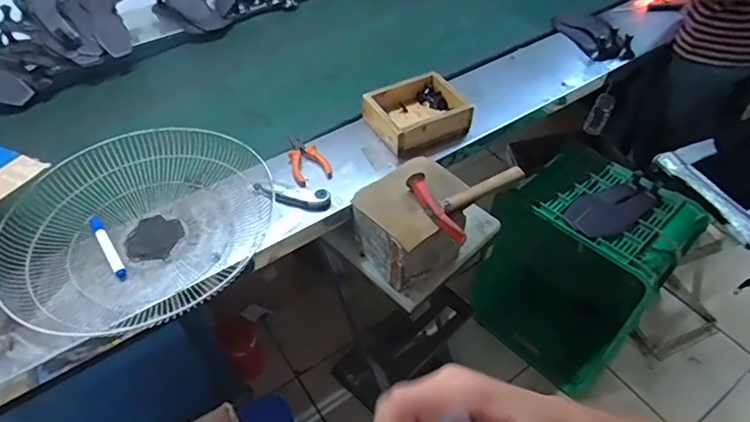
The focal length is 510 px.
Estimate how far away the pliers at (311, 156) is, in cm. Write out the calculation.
Edge pixels: (300, 141), (300, 186)
Physical size across the line of sight ≈ 8.9 cm
Apparent size = 186 − 141 = 45 px
Distance from the camera = focal length × physical size ÷ apparent size = 510 × 8.9 ÷ 45 = 100.9 cm
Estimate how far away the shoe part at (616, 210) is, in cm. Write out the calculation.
Edge pixels: (569, 225), (655, 197)
Physical size across the line of sight ≈ 21.8 cm
Apparent size = √((655 − 569)² + (225 − 197)²) = 90 px
Distance from the camera = focal length × physical size ÷ apparent size = 510 × 21.8 ÷ 90 = 123.5 cm
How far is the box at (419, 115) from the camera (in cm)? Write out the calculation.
Edge pixels: (372, 130), (463, 95)
Physical size across the line of sight ≈ 20.3 cm
Apparent size = √((463 − 372)² + (130 − 95)²) = 97 px
Distance from the camera = focal length × physical size ÷ apparent size = 510 × 20.3 ÷ 97 = 106.7 cm
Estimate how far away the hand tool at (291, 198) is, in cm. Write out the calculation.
Edge pixels: (254, 189), (330, 197)
Physical size across the line of sight ≈ 14.1 cm
Apparent size = √((330 − 254)² + (197 − 189)²) = 76 px
Distance from the camera = focal length × physical size ÷ apparent size = 510 × 14.1 ÷ 76 = 94.6 cm
